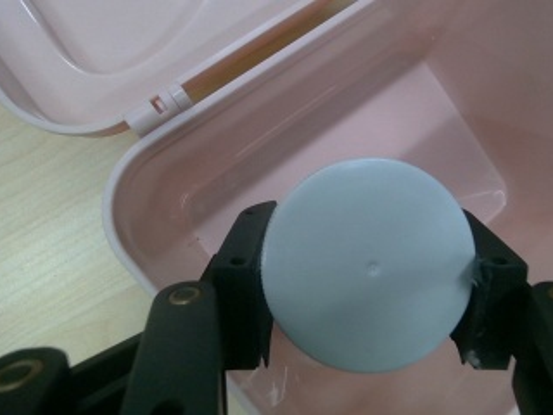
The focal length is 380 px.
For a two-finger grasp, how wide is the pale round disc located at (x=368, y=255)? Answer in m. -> I'd estimate 0.045 m.
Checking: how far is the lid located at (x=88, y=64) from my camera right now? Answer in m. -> Depth: 0.136 m.
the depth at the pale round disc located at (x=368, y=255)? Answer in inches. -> Estimated at 3.0 in.
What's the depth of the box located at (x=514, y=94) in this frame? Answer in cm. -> 22.8 cm, roughly.
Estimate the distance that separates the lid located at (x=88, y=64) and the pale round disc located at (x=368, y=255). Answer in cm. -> approx 12.7 cm
